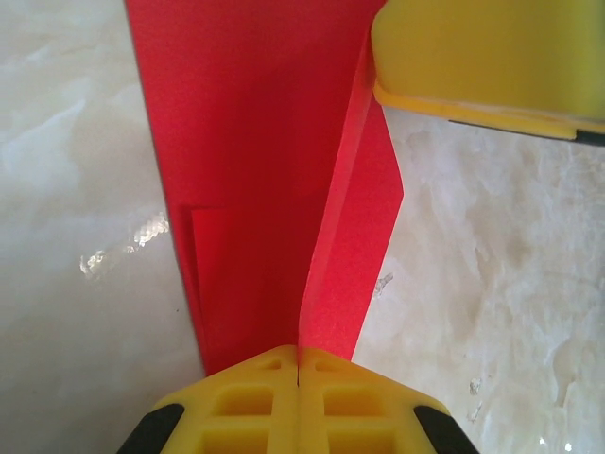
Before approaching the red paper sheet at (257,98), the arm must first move zero inches left and two inches up.
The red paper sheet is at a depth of four inches.
